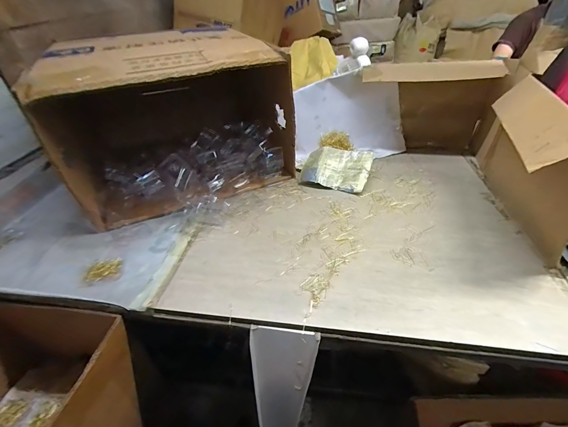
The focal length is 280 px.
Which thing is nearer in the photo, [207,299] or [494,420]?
[207,299]

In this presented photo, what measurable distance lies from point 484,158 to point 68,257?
109.7cm

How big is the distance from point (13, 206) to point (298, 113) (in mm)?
797

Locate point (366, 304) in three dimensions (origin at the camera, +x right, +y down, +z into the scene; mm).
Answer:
(143, 159, 494)

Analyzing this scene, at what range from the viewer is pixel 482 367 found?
67.9 cm

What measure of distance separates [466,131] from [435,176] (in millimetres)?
246

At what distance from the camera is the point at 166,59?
0.608m

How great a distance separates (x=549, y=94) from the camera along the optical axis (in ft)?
1.754

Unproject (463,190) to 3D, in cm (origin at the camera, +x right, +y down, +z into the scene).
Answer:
(47.2, -6.1, 74.3)

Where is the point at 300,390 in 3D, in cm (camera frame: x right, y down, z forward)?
(2.6, 28.9, 46.5)

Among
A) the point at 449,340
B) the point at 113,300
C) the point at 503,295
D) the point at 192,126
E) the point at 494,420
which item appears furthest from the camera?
the point at 192,126

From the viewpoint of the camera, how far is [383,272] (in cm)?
54.8

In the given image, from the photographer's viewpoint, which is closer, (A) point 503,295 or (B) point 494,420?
(A) point 503,295

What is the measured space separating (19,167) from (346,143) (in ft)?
2.888

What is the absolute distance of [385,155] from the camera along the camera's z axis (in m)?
0.926

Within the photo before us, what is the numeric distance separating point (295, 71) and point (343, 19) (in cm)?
70.2

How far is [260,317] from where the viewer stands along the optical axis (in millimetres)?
495

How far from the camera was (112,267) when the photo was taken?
0.573 m

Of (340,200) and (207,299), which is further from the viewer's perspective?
(340,200)

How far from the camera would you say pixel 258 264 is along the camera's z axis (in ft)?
1.911

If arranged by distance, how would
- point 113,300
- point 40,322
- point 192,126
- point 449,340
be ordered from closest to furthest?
point 449,340
point 113,300
point 40,322
point 192,126

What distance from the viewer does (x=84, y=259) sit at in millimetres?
626

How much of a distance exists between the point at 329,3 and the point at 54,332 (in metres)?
2.195
